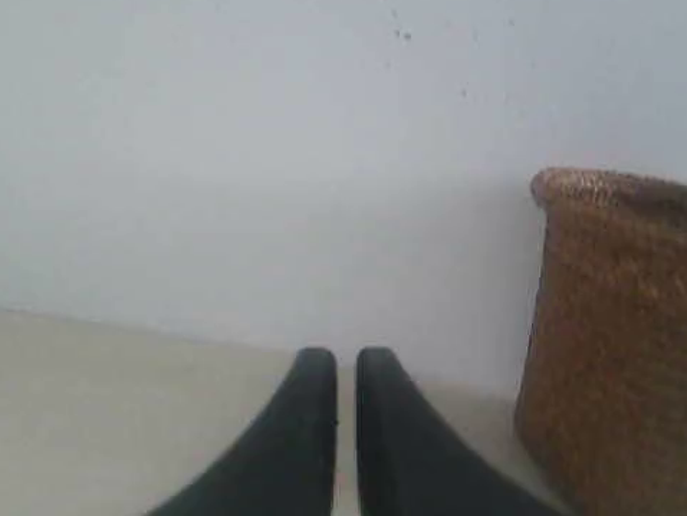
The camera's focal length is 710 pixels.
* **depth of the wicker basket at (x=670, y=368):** 463 millimetres
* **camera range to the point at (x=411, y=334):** 690 millimetres
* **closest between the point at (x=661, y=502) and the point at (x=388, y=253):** The point at (x=661, y=502)
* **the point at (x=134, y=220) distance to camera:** 657 millimetres
